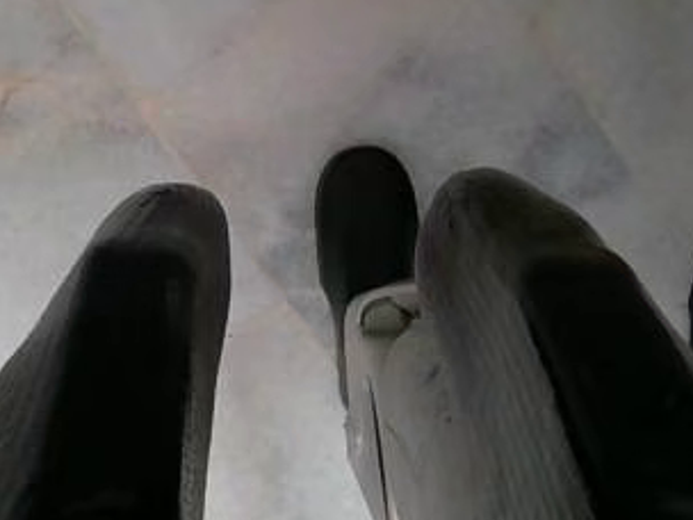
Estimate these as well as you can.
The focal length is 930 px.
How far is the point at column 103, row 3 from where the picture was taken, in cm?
63.4 centimetres.
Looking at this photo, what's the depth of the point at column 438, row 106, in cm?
66.5 centimetres.
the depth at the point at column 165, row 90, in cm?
64.8 centimetres.
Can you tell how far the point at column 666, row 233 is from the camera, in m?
0.693 metres.
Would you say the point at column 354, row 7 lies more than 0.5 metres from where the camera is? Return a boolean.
True
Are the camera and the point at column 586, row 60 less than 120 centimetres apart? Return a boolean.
True
